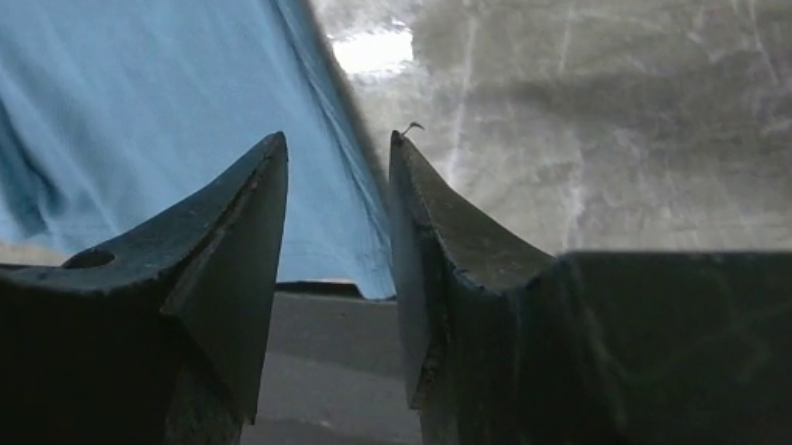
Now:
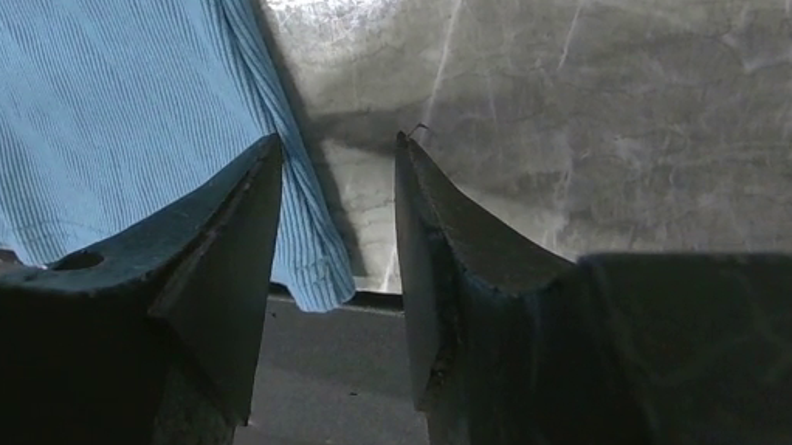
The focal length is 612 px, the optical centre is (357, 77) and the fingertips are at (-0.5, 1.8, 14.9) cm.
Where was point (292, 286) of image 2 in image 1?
[355, 274]
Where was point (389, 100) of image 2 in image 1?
[426, 109]
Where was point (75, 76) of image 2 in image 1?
[176, 107]
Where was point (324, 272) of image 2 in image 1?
[382, 260]
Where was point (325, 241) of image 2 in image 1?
[381, 233]
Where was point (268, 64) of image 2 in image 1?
[328, 82]
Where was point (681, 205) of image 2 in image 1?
[678, 185]
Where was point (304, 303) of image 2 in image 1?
[367, 289]
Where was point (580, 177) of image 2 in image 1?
[589, 166]
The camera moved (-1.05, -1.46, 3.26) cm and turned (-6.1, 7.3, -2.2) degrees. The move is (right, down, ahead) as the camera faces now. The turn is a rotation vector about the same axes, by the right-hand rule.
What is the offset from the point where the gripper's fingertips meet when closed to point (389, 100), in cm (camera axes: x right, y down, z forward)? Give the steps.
In image 1: (426, 109)
Lens distortion: small
With the camera's turn undone = (426, 109) rotated by (6.1, -7.3, 2.2) degrees = (348, 45)
Parallax in y = 45 - 100 = -55 px
Pixels from centre = 45 - 77 = -32 px
Depth = (focal length · move down - pixels from centre · move ahead) / parallax = (612 · (-1.46) - (-32) · 3.26) / (-55) = (-893.52 - (-104.32)) / (-55) = -789.2 / (-55) = 14.3 cm
Right of the camera = (x - centre x) · depth / focal length = (389 - 357) · 14.3 / 612 = 0.7 cm
Down from the camera = (y - centre y) · depth / focal length = (100 - 77) · 14.3 / 612 = 0.5 cm
From the fingertips = (right, down, depth) - fingertips = (0.7, 0.5, 14.3) - (-0.5, 1.8, 14.9) = (1.2, -1.3, -0.6) cm
Would the fingertips close on that exact spot? maybe
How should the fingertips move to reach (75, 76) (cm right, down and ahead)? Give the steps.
In image 1: (176, 107)
Lens distortion: small
With the camera's turn undone = (176, 107) rotated by (6.1, -7.3, 2.2) degrees = (87, 33)
Parallax in y = 33 - 76 = -43 px
Pixels from centre = 33 - 77 = -44 px
Depth = (focal length · move down - pixels from centre · move ahead) / parallax = (612 · (-1.46) - (-44) · 3.26) / (-43) = (-893.52 - (-143.44)) / (-43) = -750.08 / (-43) = 17.4 cm
Right of the camera = (x - centre x) · depth / focal length = (75 - 357) · 17.4 / 612 = -8.0 cm
Down from the camera = (y - centre y) · depth / focal length = (76 - 77) · 17.4 / 612 = 0.0 cm
From the fingertips = (right, down, depth) - fingertips = (-8.0, 0.0, 17.4) - (-0.5, 1.8, 14.9) = (-7.5, -1.8, 2.5) cm
Would the fingertips close on that exact spot? no
